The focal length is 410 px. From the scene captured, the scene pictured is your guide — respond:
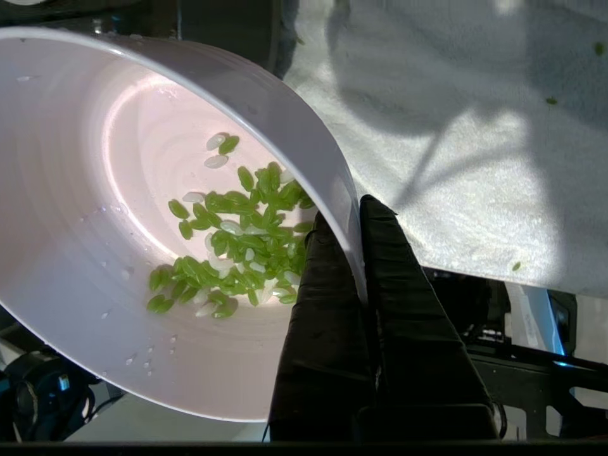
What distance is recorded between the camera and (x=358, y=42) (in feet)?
1.10

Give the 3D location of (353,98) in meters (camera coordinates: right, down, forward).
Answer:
(0.043, -0.114, 0.355)

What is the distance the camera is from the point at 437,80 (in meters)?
0.31

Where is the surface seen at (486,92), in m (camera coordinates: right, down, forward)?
(0.136, -0.102, 0.297)

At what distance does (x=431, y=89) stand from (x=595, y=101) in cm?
11.3

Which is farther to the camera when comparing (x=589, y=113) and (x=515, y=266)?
(x=515, y=266)

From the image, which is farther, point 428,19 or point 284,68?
point 284,68

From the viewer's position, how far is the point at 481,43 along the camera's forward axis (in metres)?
0.29

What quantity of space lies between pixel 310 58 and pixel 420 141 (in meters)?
0.12

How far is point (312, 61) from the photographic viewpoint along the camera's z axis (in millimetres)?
363

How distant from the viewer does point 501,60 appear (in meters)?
0.28

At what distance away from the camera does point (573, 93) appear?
10.56 inches

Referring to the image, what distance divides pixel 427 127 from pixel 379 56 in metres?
0.07

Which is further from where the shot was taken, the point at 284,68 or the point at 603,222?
the point at 284,68

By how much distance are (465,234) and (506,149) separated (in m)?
0.08

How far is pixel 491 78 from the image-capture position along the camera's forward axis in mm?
292

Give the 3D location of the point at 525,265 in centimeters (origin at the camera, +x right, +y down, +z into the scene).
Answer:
(18.3, 3.1, 32.5)

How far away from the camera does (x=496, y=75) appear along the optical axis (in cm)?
28.9

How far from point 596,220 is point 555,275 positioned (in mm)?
54

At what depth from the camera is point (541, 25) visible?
0.867ft

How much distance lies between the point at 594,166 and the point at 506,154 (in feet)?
0.19
